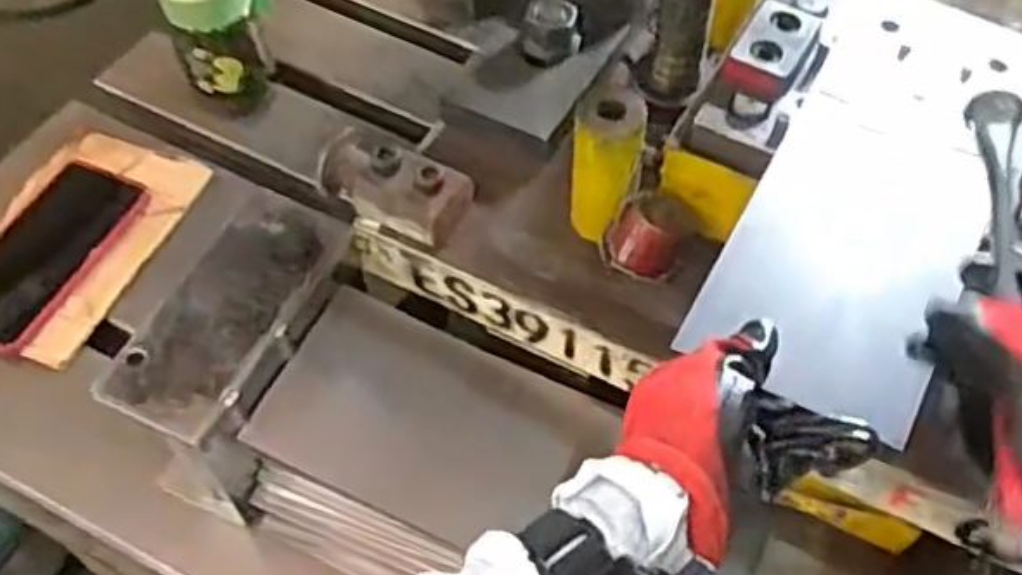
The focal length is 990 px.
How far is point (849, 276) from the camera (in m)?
0.514
